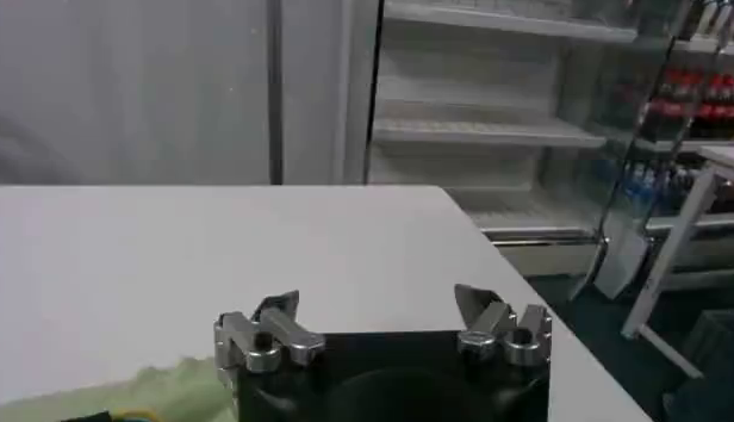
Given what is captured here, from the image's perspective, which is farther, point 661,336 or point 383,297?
point 661,336

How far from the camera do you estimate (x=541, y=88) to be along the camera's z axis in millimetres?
1727

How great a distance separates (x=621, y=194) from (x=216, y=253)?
5.471ft

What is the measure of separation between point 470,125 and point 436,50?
1.283 ft

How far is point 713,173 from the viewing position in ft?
3.903

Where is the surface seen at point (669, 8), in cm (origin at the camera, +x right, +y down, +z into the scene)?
(96.2, -64.2, 124.0)

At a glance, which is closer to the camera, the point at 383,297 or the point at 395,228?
the point at 383,297

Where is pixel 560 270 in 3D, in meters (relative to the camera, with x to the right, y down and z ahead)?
(0.742, 0.225, 1.495)

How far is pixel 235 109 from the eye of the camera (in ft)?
5.792

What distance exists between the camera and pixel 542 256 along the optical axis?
146.0cm

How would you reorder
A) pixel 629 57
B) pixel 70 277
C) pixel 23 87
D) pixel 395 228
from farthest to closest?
pixel 23 87 > pixel 629 57 > pixel 395 228 > pixel 70 277

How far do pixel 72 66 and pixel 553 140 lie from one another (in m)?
1.883

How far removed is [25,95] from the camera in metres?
1.592

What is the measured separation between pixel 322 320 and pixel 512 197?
1567mm

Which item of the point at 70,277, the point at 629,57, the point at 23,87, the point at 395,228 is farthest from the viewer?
the point at 23,87

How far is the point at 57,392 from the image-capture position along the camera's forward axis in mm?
293

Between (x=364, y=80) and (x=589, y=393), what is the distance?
3.520 ft

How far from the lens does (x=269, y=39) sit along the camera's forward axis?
167.7 centimetres

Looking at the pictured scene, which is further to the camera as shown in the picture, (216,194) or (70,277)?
(216,194)

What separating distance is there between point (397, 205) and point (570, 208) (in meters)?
1.297

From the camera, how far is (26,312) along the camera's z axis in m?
0.361

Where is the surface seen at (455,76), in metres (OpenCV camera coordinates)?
(0.371, -0.559, 1.645)

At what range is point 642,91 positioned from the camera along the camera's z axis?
1.319 meters
